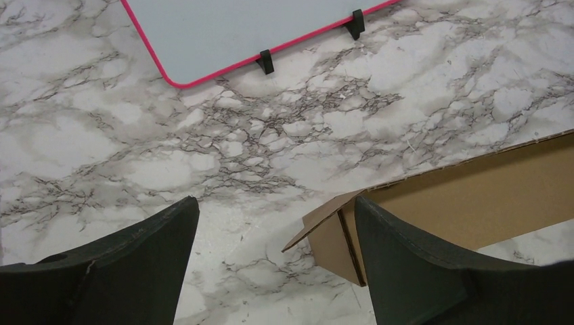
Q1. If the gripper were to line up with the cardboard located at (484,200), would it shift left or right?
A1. right

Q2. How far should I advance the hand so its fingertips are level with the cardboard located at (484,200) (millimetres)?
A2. around 33 mm

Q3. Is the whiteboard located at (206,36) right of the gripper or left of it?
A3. left

